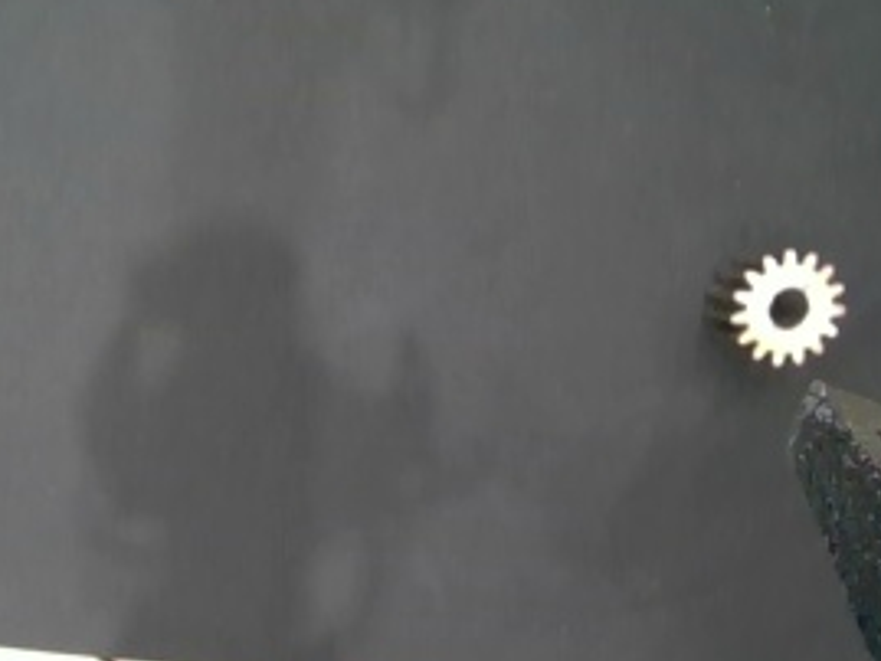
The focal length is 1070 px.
Prompt: Width across the smaller gear @ (777, 309), please. Answer in cm.
Response: 4 centimeters.

